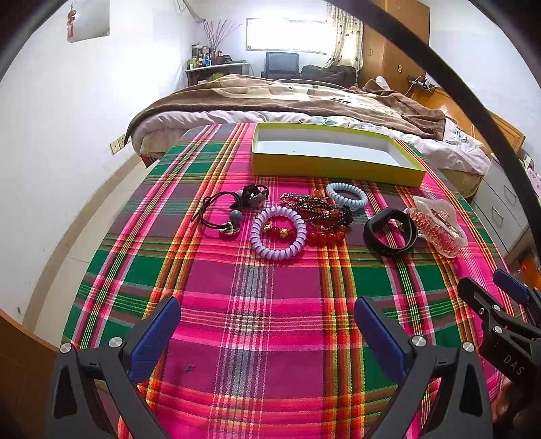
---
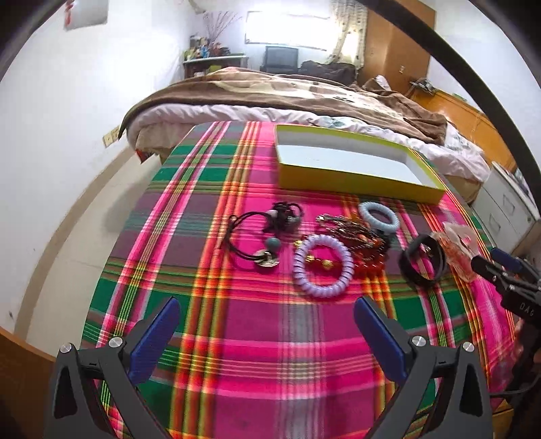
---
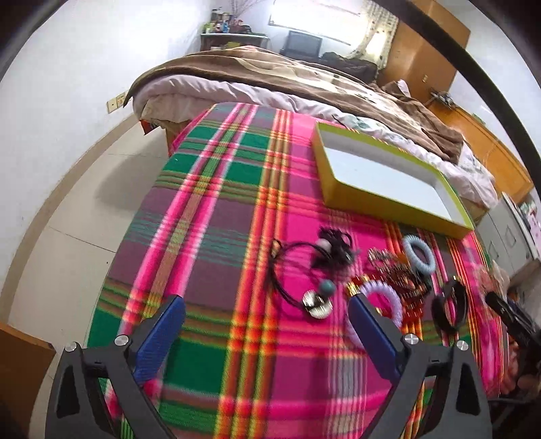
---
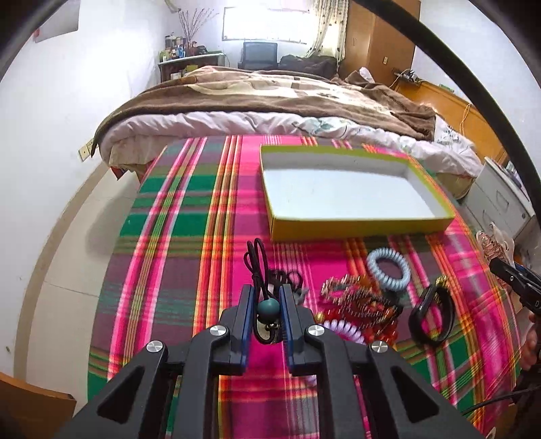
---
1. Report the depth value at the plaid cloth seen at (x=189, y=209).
228 mm
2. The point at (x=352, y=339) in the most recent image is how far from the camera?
132 mm
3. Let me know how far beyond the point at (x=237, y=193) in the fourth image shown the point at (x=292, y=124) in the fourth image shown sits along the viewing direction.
326 mm
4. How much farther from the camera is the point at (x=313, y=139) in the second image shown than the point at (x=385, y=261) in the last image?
137 mm
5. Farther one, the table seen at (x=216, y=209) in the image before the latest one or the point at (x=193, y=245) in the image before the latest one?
the table seen at (x=216, y=209) in the image before the latest one
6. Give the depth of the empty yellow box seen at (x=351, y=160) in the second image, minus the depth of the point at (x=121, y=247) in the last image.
128 mm
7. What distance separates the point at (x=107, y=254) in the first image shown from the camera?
177 mm
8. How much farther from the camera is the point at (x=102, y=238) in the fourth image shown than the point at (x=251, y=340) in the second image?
651 mm
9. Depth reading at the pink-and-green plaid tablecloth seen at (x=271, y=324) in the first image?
141 mm
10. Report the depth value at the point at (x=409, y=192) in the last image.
289 mm
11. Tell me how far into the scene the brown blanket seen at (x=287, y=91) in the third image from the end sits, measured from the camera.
889 mm
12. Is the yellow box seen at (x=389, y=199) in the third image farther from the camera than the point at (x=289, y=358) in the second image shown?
yes
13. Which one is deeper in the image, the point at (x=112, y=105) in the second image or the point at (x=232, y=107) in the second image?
the point at (x=112, y=105) in the second image
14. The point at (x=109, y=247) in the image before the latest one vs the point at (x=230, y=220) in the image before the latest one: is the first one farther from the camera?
yes
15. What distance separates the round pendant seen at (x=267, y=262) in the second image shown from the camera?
172 mm
